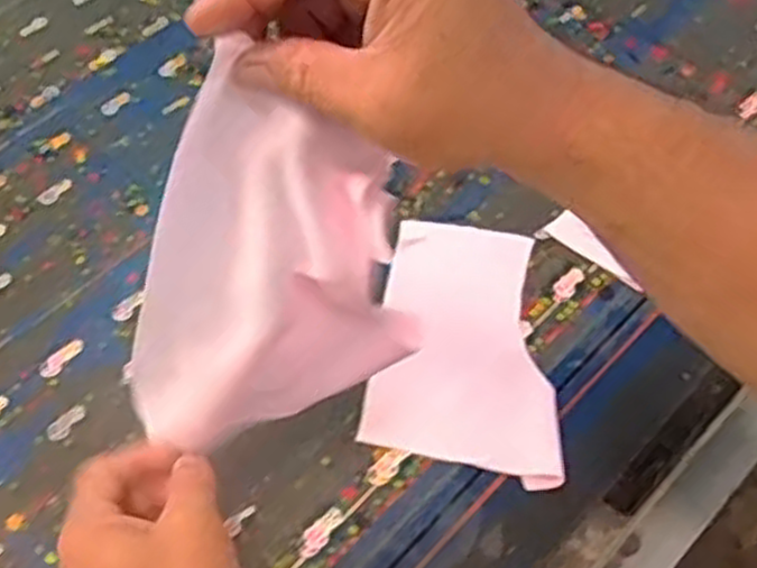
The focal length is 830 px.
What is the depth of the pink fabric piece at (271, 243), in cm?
38.9
